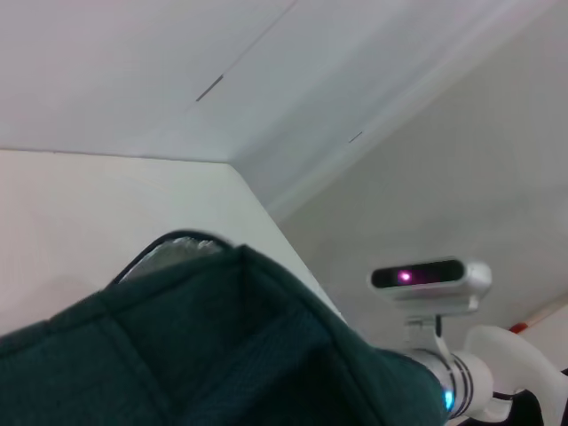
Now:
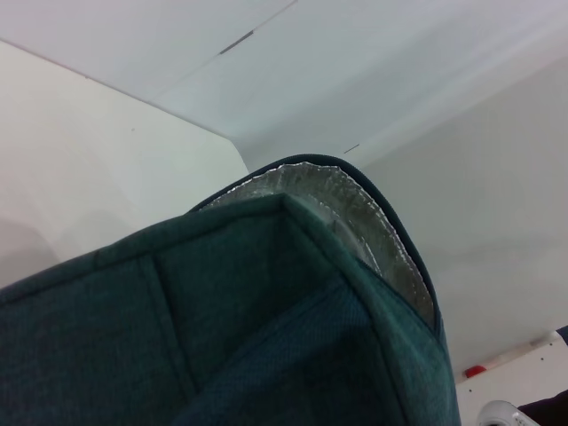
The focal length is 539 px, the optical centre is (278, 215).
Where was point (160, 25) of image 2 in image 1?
[133, 95]
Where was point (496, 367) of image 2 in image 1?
[537, 323]
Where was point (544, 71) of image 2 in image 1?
[539, 22]
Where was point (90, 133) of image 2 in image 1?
[88, 207]
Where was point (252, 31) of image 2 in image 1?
[221, 76]
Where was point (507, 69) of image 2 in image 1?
[498, 31]
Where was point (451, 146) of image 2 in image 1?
[457, 114]
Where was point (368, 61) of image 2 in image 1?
[347, 65]
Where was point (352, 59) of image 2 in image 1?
[330, 68]
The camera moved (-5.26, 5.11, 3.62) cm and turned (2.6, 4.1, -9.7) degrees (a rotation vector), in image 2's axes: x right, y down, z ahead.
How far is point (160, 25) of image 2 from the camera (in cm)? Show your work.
In image 1: (133, 95)
Lens distortion: small
With the camera's turn undone = (133, 95) rotated by (-2.6, -4.1, 9.7) degrees = (113, 92)
Shift in y = 92 - 25 = 67 px
Pixels from centre = 92 - 215 = -123 px
Depth = (focal length × move down - pixels from centre × move ahead) / shift = (539 × 5.11 - (-123) × 3.62) / 67 = (2754.29 - (-445.26)) / 67 = 3199.55 / 67 = 47.8 cm
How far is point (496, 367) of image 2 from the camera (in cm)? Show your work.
In image 1: (537, 323)
Lens distortion: small
With the camera's turn undone = (537, 323) rotated by (-2.6, -4.1, 9.7) degrees = (471, 383)
Shift in x = 471 - 496 = -25 px
Pixels from centre = 471 - 278 = 193 px
Depth = (focal length × move right - pixels from centre × move ahead) / shift = (539 × (-5.26) - 193 × 3.62) / (-25) = (-2835.14 - 698.66) / (-25) = -3533.8 / (-25) = 141.4 cm
